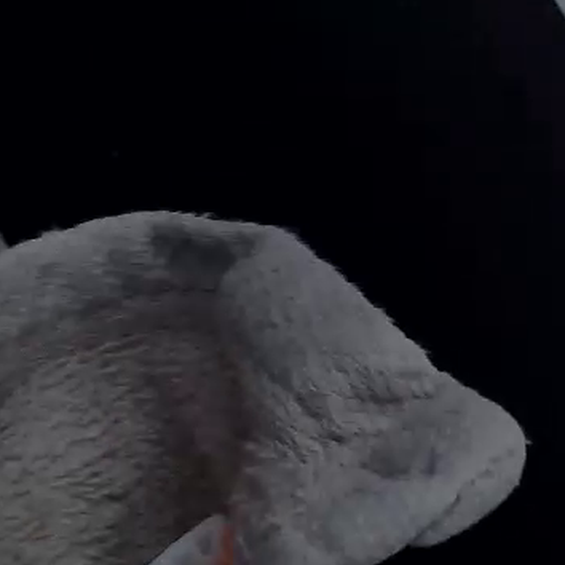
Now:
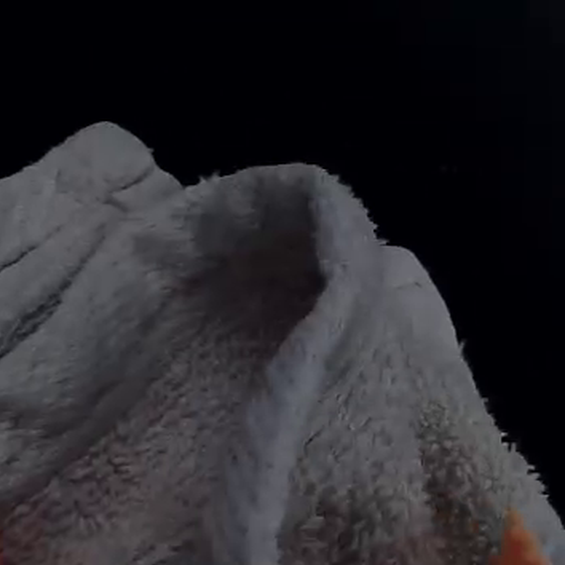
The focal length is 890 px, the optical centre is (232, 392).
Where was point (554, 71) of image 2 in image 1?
[335, 21]
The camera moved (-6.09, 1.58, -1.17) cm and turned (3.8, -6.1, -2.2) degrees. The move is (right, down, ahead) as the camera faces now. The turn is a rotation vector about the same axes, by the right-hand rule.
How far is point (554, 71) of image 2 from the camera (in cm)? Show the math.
In image 1: (335, 21)
Lens distortion: too large to triangulate
Estimated depth ≈ 34.4 cm
